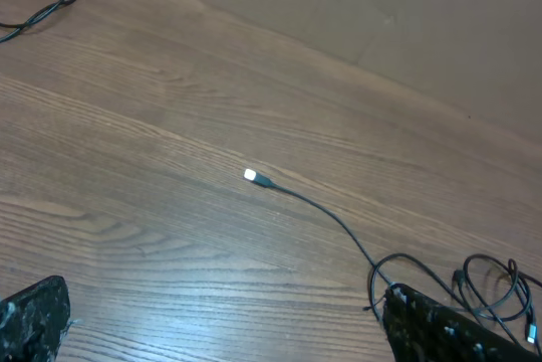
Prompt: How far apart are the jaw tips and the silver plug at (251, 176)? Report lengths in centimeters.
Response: 39.8 centimetres

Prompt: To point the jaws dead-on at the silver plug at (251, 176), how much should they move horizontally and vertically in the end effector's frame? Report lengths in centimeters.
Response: 3.0 centimetres right; 13.7 centimetres down

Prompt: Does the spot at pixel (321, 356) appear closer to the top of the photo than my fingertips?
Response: no

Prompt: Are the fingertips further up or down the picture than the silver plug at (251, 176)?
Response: down

